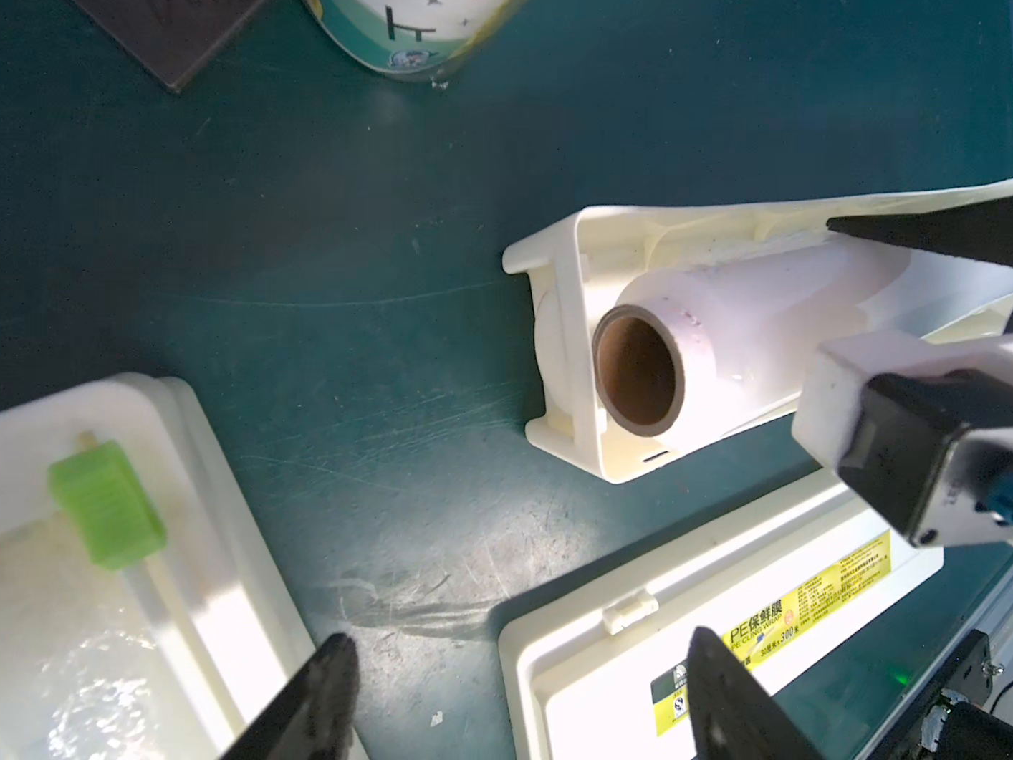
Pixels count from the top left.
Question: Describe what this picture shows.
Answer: A robot's-eye view of an open cling wrap box with a roll inside, its lid lying nearby, a white container with a green piece on it, part of a cup, and robot gripper parts at the edges.

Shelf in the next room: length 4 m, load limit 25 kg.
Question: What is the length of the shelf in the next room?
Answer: 4 m

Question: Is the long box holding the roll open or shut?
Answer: The long box is open, with the roll inside it exposed.

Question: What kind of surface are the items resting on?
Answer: A dark green, scratched tabletop

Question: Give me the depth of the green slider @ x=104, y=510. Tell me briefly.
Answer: About 0.092 metres.

